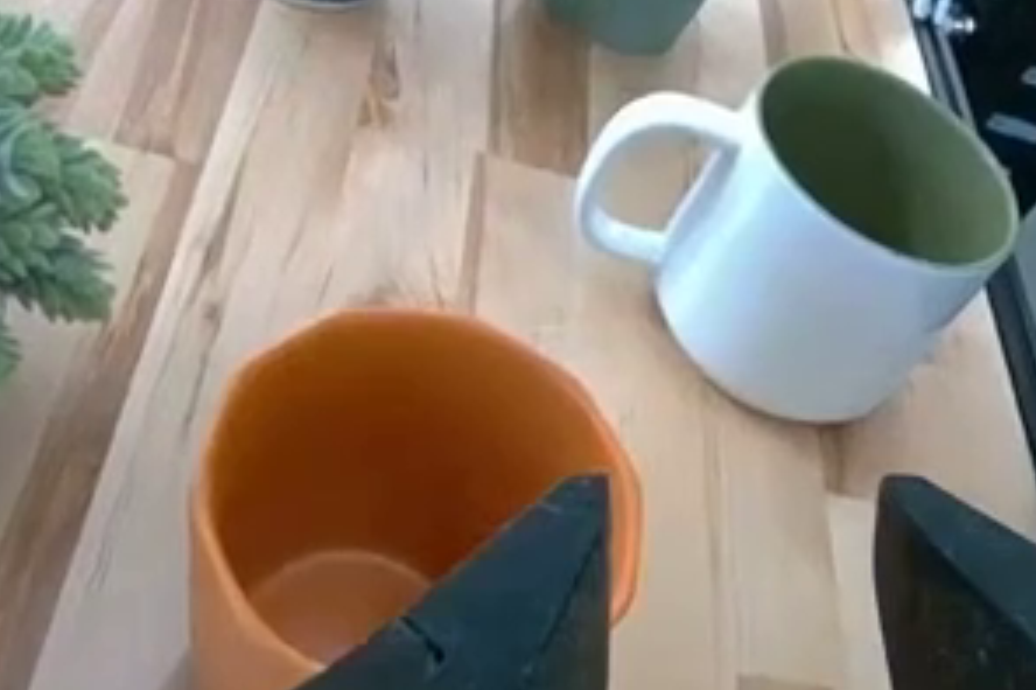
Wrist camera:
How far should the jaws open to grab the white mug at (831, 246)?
0.115 m
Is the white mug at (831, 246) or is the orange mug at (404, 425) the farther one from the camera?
the white mug
